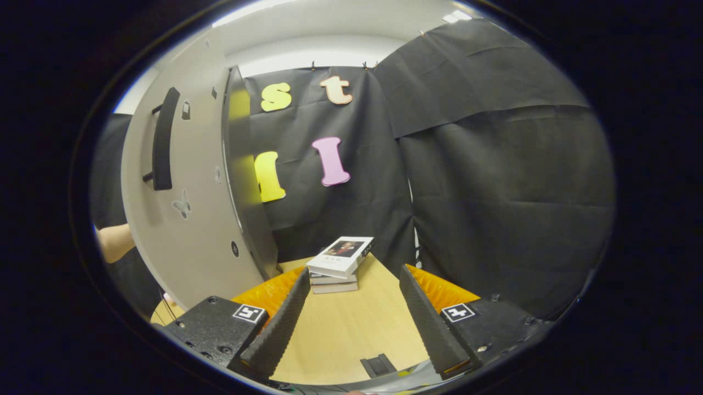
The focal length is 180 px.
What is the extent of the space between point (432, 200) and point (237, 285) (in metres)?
0.885

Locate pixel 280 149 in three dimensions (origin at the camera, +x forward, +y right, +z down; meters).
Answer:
(0.839, -0.385, -0.316)

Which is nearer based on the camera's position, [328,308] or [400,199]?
[328,308]

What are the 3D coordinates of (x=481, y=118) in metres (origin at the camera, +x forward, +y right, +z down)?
(0.463, 0.495, -0.364)

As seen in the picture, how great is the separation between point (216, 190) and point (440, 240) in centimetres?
96.5

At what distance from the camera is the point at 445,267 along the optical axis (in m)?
0.823

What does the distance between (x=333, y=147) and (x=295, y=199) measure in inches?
14.52

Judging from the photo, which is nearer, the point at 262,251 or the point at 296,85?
the point at 262,251

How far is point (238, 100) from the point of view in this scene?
0.412m

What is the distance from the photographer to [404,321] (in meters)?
0.352

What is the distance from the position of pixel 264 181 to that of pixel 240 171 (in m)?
0.373

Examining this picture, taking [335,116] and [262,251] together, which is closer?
[262,251]

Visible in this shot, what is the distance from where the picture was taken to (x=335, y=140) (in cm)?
89.6

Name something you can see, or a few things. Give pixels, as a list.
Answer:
- wooden table [346,334]
- grey cabinet door [187,219]

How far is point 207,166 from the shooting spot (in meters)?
0.257

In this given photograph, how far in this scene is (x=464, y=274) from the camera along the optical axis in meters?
0.696

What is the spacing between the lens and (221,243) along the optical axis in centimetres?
26.0

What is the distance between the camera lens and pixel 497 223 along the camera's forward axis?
0.511m
